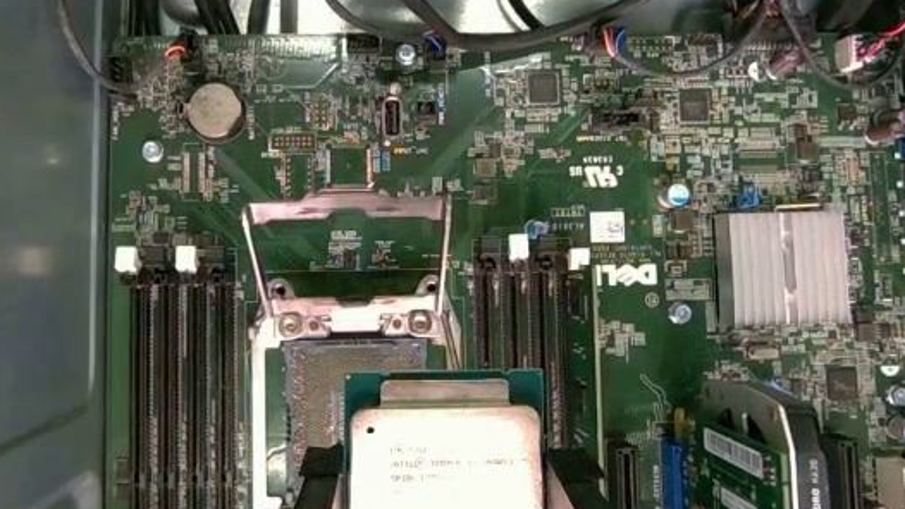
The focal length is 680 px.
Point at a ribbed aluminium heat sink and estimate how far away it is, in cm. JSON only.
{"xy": [783, 270], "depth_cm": 24.5}
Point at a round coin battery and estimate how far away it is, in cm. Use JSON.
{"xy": [212, 107], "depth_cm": 24.9}
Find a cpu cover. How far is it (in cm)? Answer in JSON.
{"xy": [350, 289], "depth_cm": 25.0}
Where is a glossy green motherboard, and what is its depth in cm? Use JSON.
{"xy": [628, 131], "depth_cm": 25.9}
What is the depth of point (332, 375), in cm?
24.4
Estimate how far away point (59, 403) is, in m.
0.215
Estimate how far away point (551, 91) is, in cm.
25.9
